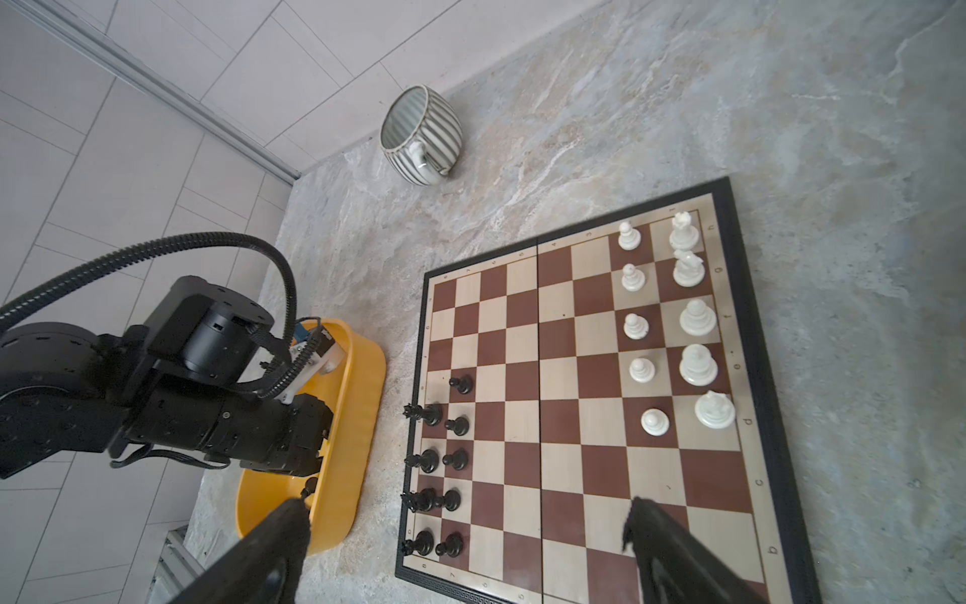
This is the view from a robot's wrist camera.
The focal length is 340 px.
Which way the board @ (525, 309) moves to reach the yellow tray @ (350, 388), left or right in the image: left.
In this shot, the vertical image direction of the board @ (525, 309) with respect to the black pawn @ (454, 460) is up.
In camera directions, the black pawn @ (454, 460) must be moved to the yellow tray @ (350, 388) by 11.4 cm left, 4.7 cm up and 6.8 cm forward.
